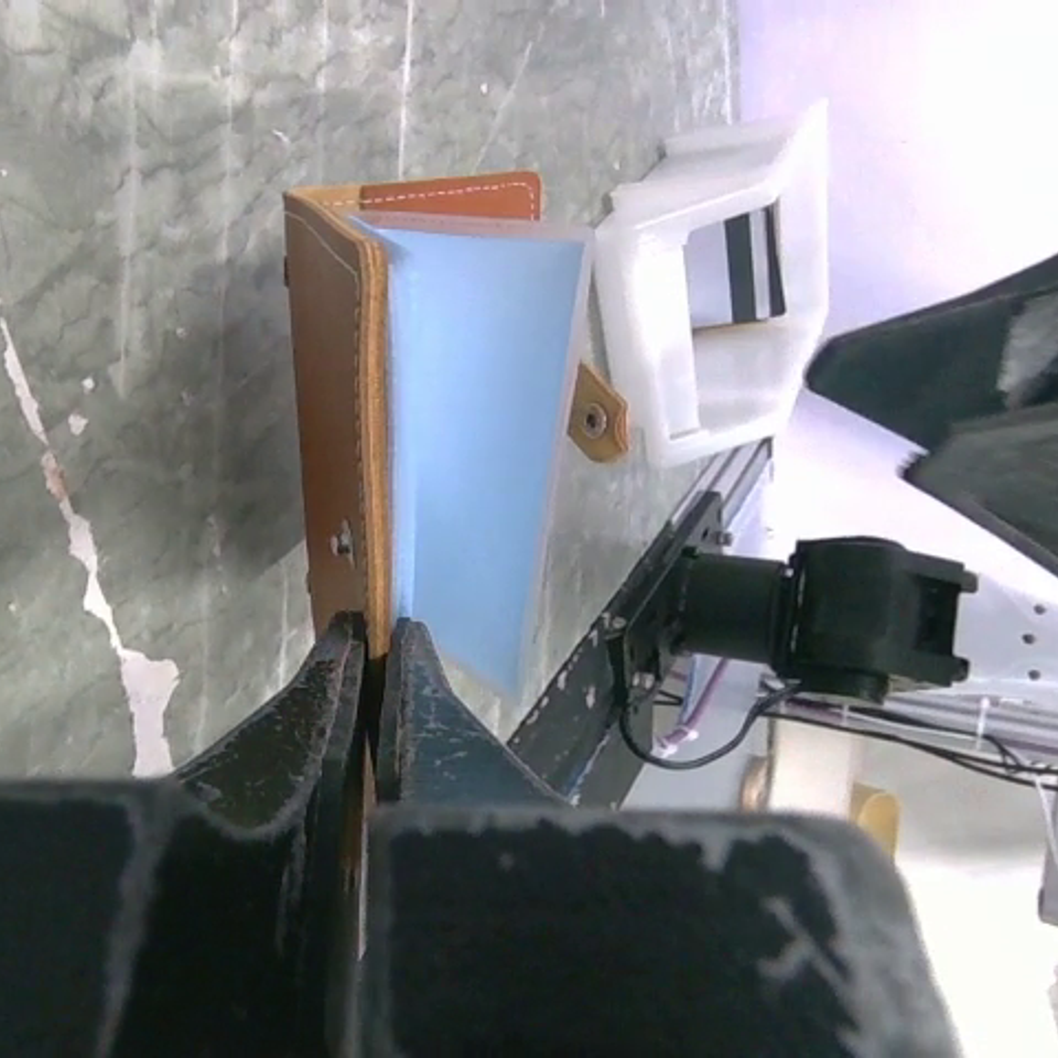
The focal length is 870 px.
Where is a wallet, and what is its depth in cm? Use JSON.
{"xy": [455, 276], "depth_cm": 15.1}
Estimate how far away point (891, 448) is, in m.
0.71
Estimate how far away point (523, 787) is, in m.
0.08
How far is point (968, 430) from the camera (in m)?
0.17
